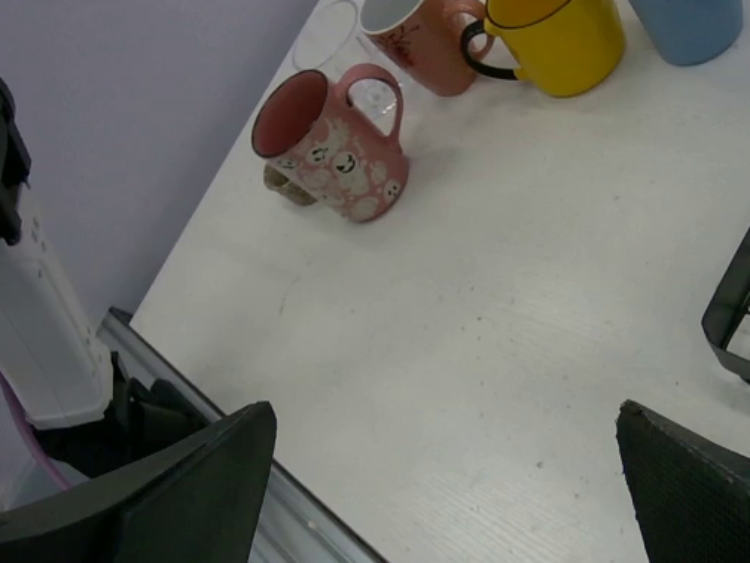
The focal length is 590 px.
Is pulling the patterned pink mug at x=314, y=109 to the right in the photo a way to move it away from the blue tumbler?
no

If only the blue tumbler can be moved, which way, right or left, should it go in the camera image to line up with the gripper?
left

